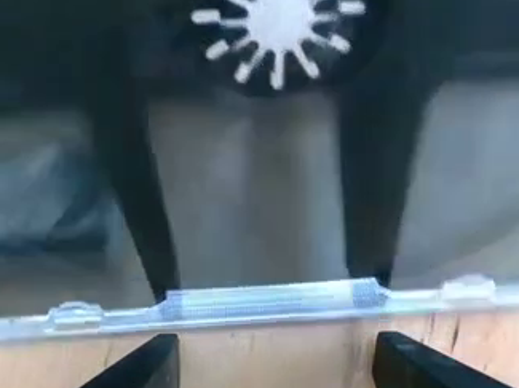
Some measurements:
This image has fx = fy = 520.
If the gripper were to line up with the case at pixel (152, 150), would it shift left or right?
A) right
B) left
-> B)
